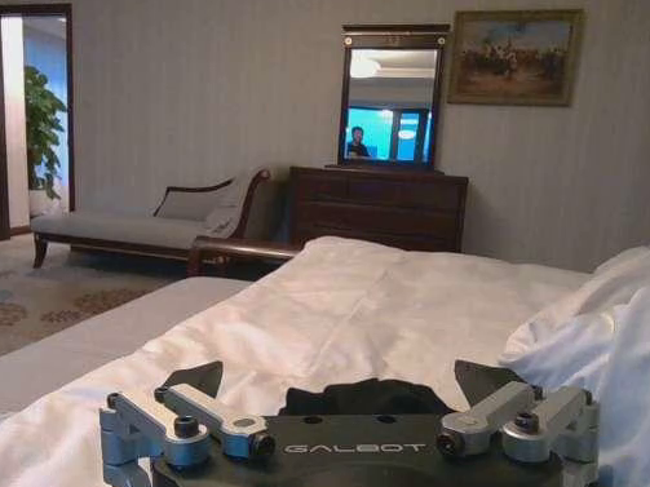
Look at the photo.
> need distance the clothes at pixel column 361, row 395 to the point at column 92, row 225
Best guess: 3.454m.
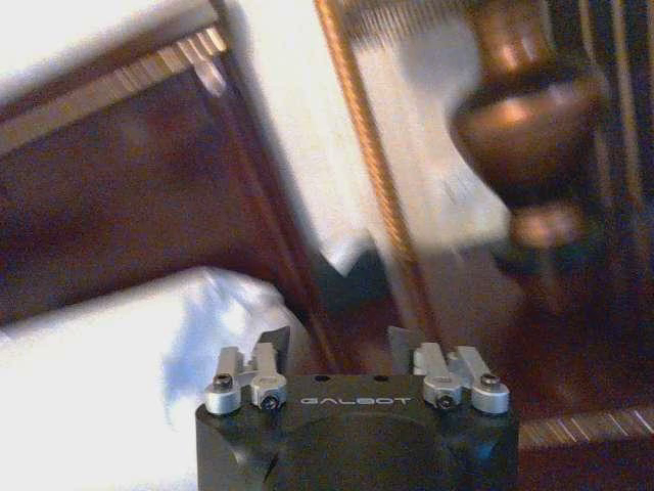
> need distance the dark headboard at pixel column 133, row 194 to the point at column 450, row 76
Best guess: 0.708m.
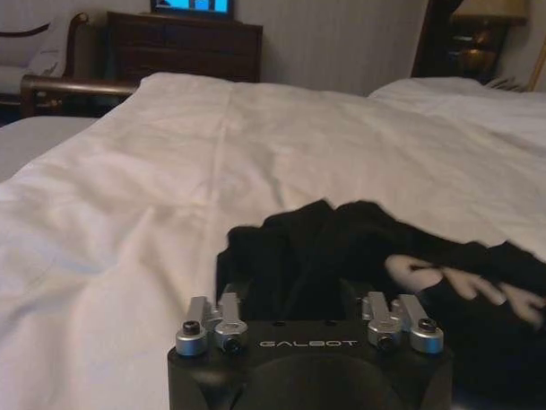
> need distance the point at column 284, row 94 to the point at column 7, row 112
Best guess: 2.770m.
